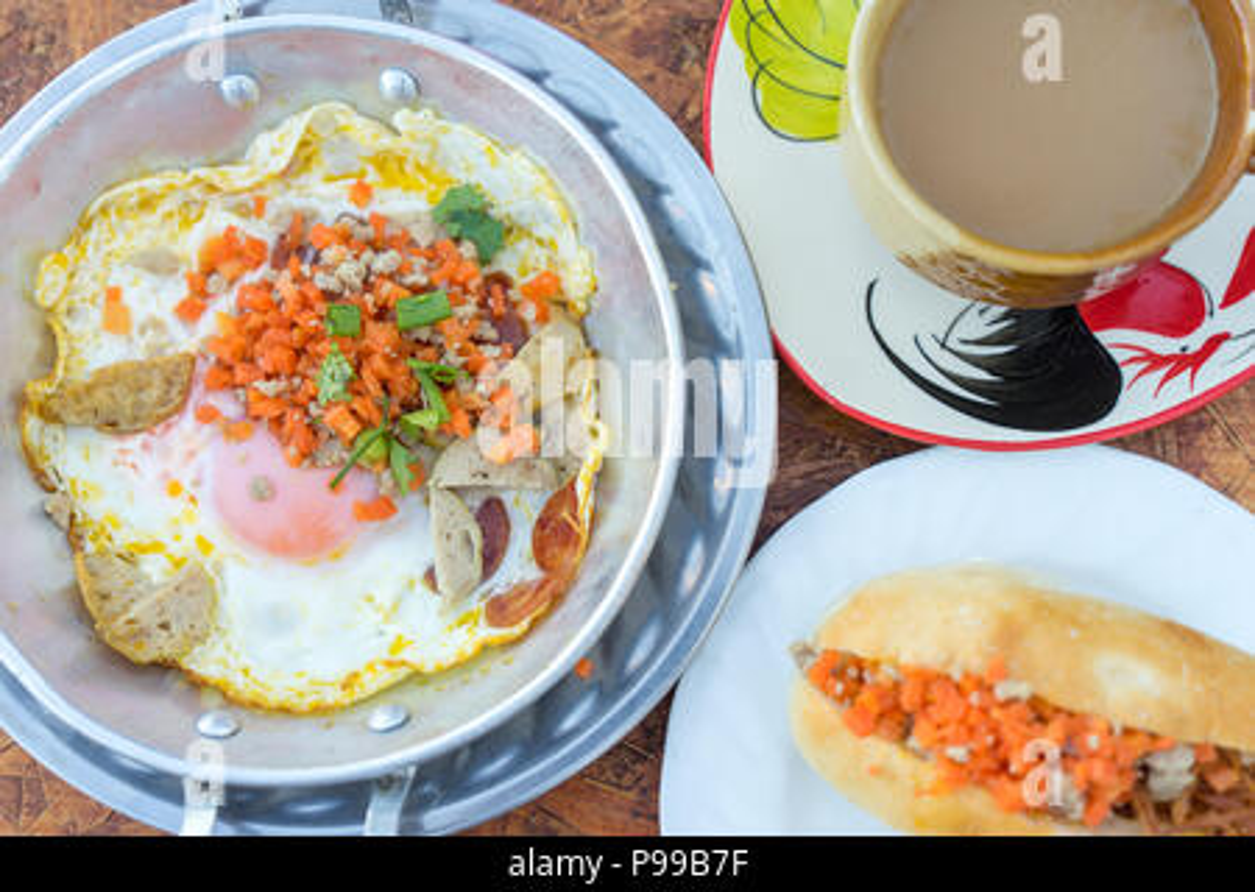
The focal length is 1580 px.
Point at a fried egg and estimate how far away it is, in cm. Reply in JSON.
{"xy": [246, 494], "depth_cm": 37.7}
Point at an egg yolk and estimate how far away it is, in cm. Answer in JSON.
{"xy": [283, 500], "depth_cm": 37.6}
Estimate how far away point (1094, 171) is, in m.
0.318
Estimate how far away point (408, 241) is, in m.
0.377
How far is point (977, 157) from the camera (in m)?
0.318
